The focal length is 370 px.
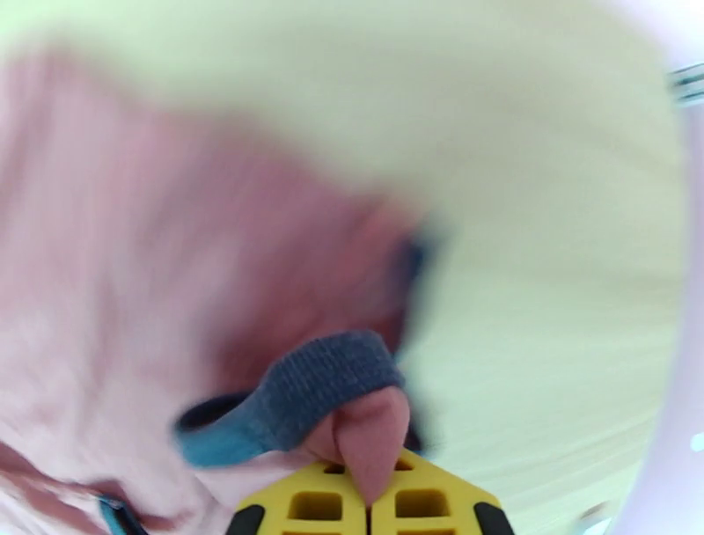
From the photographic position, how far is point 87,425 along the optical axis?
0.16 metres

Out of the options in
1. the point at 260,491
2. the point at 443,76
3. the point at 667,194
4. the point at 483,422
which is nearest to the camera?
the point at 260,491

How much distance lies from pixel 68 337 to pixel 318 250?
0.16m

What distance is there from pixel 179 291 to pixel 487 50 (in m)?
0.23

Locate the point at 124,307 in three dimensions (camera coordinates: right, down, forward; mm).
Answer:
(-127, 16, 164)

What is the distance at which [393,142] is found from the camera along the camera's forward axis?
0.19m

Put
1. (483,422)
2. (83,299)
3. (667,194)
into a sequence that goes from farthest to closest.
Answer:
(667,194), (483,422), (83,299)

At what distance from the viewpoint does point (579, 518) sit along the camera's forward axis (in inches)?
10.01

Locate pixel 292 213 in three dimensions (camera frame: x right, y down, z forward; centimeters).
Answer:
(-3.5, -3.2, 18.0)

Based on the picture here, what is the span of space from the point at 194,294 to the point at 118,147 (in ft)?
0.31

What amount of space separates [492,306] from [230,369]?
0.492 ft

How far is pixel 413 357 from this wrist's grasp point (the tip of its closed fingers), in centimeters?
11.2

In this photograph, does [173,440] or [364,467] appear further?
[173,440]

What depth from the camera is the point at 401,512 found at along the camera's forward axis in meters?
0.07

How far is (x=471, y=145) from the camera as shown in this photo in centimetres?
19.7

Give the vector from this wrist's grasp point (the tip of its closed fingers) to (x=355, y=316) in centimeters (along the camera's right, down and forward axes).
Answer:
(-0.7, -2.9, 10.1)

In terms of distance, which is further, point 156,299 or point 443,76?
point 443,76

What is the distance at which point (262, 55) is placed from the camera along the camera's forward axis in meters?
0.17

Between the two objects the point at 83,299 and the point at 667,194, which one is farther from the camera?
the point at 667,194

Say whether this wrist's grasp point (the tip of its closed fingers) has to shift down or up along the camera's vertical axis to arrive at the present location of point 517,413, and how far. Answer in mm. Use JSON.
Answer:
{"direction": "down", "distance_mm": 41}

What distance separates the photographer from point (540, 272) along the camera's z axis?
8.40 inches

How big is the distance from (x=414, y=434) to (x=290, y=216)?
0.14m

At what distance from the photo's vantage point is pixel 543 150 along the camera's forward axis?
0.683 ft

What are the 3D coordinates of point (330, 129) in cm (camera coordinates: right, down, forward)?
(-1.7, -7.6, 18.0)

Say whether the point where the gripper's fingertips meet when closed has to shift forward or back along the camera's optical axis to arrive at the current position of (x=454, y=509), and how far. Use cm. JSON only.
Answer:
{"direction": "back", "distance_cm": 3.1}

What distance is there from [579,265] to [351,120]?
175 millimetres

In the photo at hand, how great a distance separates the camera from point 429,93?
0.622ft
